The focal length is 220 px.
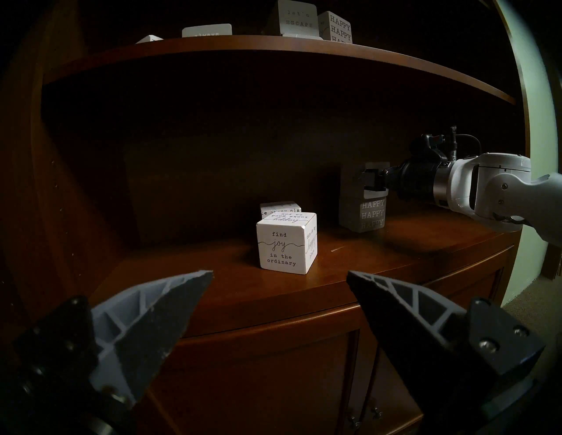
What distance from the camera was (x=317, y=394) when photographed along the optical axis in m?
0.338

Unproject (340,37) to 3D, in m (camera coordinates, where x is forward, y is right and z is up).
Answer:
(0.374, 0.123, 0.358)

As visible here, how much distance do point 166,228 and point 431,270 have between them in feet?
1.821

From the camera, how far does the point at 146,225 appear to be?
0.486 meters

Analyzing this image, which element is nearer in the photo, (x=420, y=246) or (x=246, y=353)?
(x=246, y=353)

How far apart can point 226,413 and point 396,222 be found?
0.541 m

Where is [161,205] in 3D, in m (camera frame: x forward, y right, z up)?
(0.485, -0.279, 0.027)

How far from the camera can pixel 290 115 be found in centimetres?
50.7

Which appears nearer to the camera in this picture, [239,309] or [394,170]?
[239,309]

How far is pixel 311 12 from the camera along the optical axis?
1.083 ft

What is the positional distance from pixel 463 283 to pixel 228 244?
47.0cm

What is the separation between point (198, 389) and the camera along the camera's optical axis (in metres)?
0.278

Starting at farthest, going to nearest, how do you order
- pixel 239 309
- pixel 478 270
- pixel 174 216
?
pixel 174 216 > pixel 478 270 > pixel 239 309

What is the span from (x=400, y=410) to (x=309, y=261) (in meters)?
0.505

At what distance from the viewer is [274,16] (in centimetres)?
33.4

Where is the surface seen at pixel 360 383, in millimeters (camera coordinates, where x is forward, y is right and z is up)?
(348, 149, -308)

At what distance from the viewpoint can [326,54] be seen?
0.230m

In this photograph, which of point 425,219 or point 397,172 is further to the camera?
point 425,219

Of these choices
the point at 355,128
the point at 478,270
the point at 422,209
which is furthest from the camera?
the point at 422,209

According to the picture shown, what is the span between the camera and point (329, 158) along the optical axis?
0.555 metres

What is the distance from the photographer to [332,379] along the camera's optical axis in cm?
33.4

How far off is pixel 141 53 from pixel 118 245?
0.347 meters

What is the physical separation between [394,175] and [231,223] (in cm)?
37.7
